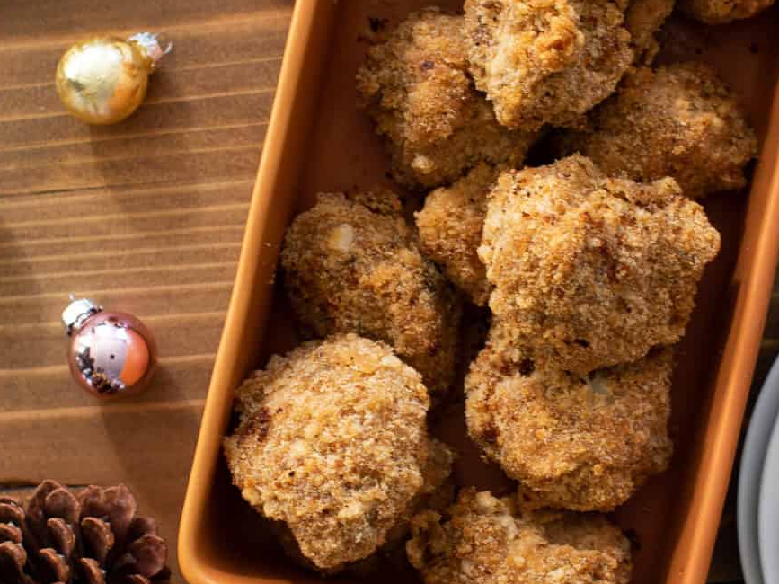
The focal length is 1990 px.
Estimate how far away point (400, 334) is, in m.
0.595
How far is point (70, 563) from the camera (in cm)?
59.5
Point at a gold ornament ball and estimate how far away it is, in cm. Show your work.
Position in the image: (108, 75)
Endpoints: (61, 101), (168, 40)
Size in pixels = √((168 − 61)² + (101 − 40)²) = 123 px
Actual size ≈ 3.8 cm
Depth = focal length × actual size ÷ size in pixels = 1990 × 3.8 ÷ 123 = 61.5 cm
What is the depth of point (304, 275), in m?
0.598
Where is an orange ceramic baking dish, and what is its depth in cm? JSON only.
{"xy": [340, 152], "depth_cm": 62.3}
